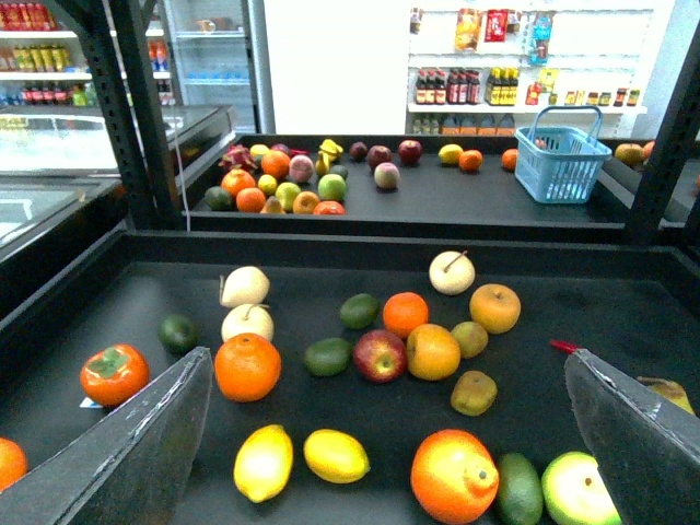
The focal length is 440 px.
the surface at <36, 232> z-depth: 83cm
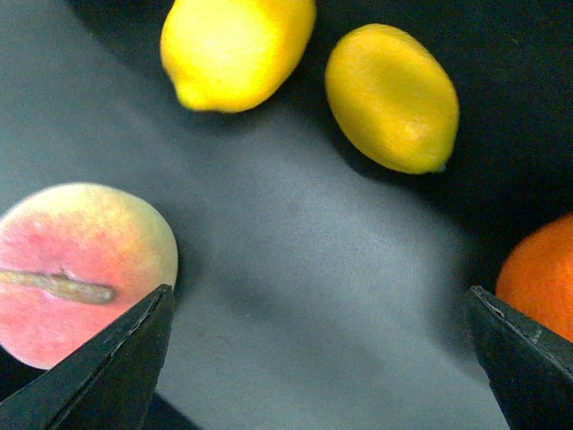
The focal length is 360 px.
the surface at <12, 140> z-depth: 20cm
